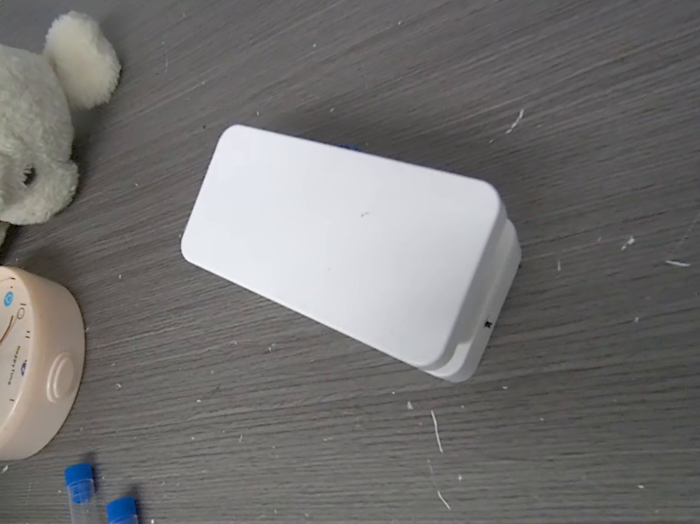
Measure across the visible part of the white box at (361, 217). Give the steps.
Physical span: about 6.5 cm
Edges: (321, 323), (385, 158)
Span in the image = sqrt((385 - 321)^2 + (323 - 158)^2) = 177 px
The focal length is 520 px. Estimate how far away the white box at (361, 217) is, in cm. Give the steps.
Depth = focal length * physical span / span in the image = 520 * 6.5 / 177 = 19.1 cm
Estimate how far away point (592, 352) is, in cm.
20.3
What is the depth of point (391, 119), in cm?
27.2
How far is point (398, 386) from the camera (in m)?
0.242
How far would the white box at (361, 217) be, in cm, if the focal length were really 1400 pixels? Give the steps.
Depth = focal length * physical span / span in the image = 1400 * 6.5 / 177 = 51.4 cm
